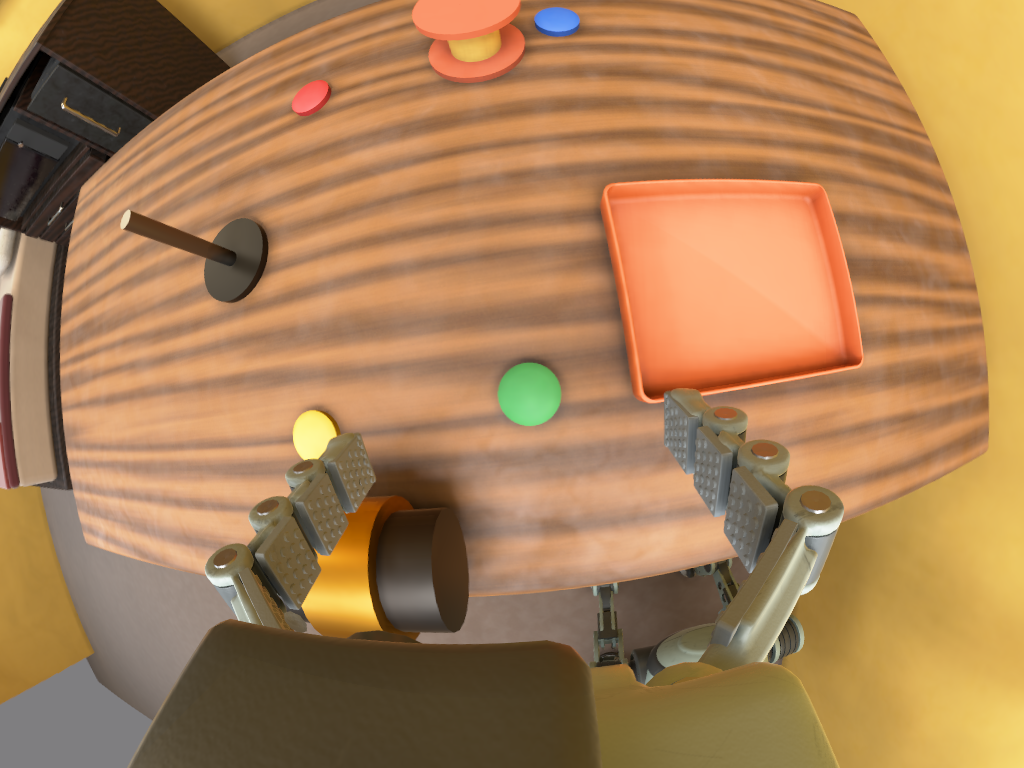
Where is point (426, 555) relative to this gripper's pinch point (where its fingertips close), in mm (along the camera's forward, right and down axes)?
(73, -51, 82)

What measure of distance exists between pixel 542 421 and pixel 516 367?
4.5 cm

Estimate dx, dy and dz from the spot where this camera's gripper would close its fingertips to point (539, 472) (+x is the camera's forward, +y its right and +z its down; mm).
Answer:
(162, 22, 49)

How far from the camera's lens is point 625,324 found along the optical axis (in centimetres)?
28.9

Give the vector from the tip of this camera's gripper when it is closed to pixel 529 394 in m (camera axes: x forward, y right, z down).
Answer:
(0.150, 0.013, -0.013)

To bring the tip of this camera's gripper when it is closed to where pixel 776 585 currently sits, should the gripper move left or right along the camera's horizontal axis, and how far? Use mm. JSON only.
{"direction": "right", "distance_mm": 47}

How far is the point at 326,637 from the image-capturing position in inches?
0.91

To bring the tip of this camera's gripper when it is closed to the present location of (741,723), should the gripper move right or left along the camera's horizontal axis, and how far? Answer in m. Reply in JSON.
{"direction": "right", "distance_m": 0.023}

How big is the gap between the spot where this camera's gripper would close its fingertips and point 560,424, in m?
0.17

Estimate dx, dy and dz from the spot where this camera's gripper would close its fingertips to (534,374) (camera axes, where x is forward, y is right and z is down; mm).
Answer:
(150, 17, -28)

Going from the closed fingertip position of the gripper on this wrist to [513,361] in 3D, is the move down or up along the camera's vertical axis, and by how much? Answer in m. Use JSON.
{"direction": "up", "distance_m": 0.039}

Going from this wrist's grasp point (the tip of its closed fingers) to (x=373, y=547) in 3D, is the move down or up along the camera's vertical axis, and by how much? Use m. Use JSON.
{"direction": "down", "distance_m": 0.080}

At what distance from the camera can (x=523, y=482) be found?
0.31 meters

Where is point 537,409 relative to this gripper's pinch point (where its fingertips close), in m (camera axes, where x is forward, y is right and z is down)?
(0.150, 0.019, -0.002)

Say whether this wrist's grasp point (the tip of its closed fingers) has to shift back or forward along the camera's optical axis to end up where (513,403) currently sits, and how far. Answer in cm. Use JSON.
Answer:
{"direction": "forward", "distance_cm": 15.1}

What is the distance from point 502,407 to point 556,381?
45 mm

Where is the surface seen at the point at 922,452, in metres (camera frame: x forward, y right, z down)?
(0.271, 0.454, 0.076)

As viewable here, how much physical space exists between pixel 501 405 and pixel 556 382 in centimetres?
4.5

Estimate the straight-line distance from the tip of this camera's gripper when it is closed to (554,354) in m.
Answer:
0.17

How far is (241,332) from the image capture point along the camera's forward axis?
0.34 m
